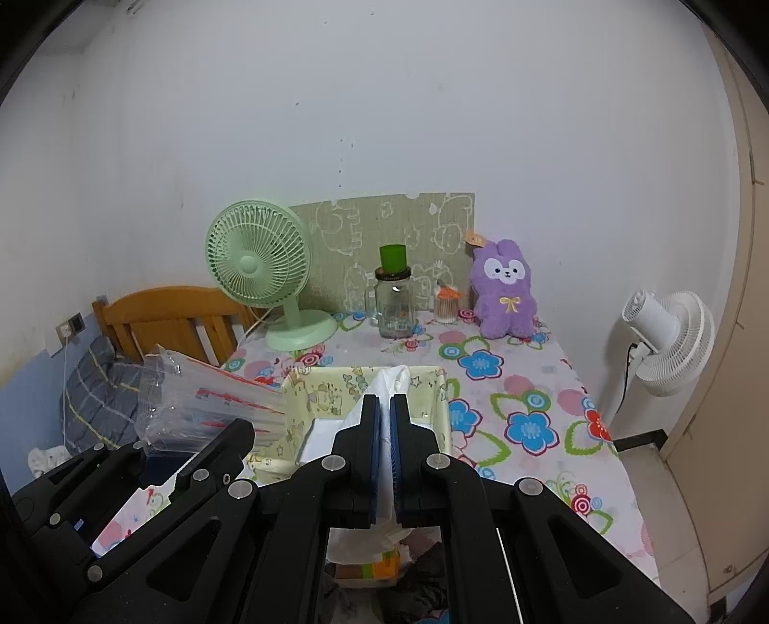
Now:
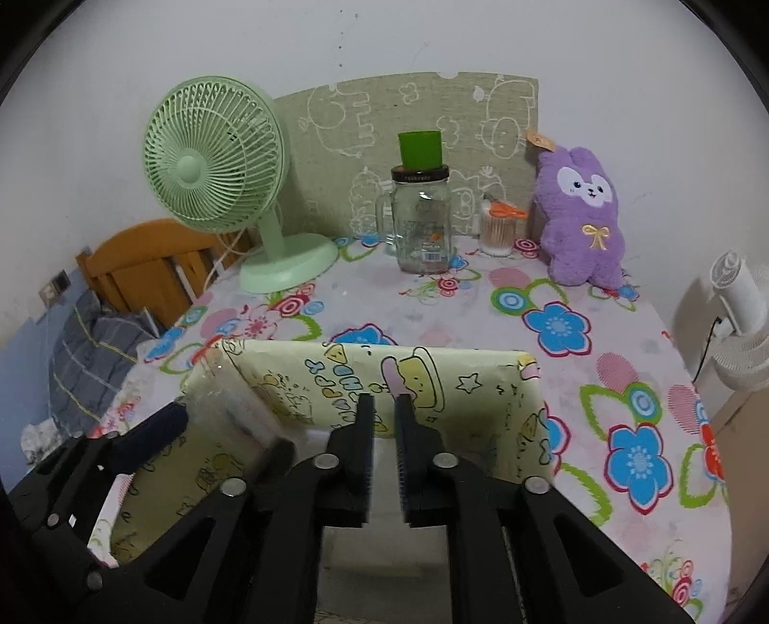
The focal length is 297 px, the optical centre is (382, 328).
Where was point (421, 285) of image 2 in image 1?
[394, 345]
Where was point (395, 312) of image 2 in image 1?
[379, 361]
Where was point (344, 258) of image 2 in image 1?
[342, 328]
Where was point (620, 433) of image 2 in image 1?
[516, 416]
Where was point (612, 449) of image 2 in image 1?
[510, 423]
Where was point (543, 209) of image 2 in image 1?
[475, 288]
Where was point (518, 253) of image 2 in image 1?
[461, 320]
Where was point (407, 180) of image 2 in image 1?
[385, 279]
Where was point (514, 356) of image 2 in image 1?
[433, 368]
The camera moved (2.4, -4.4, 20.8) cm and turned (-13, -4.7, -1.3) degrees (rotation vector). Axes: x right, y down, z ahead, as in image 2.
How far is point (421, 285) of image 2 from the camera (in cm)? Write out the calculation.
In image 1: (394, 345)
Lens distortion: small
Without the rotation = (394, 345) rotated by (13, 4.7, 1.3) degrees = (419, 278)
Disparity in y = 278 − 285 = -7 px, too small to triangulate
Depth by eye ≈ 37.2 cm
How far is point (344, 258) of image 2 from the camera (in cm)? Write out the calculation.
In image 1: (342, 328)
Lens distortion: small
Without the rotation = (342, 328) rotated by (13, 4.7, 1.3) degrees = (367, 259)
Disparity in x = 367 − 344 = 23 px
Pixels from centre = 367 − 382 = -15 px
Depth = (focal length × move right − pixels from centre × move ahead) / disparity = (297 × 2.4 − (-15) × 20.8) / 23 = (712.8 − (-312)) / 23 = 1024.8 / 23 = 44.6 cm
